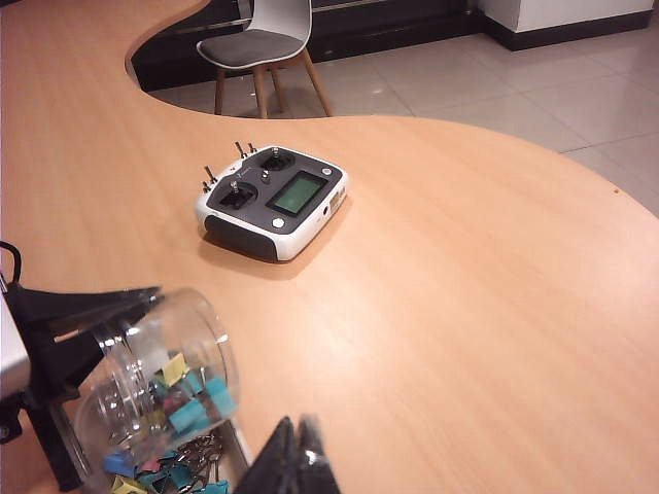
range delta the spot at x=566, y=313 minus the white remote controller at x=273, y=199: -10.6 cm
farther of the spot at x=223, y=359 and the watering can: not in the image
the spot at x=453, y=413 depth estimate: 40.4 cm
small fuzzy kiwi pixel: no small fuzzy kiwi visible
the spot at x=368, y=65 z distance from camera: 320.2 cm
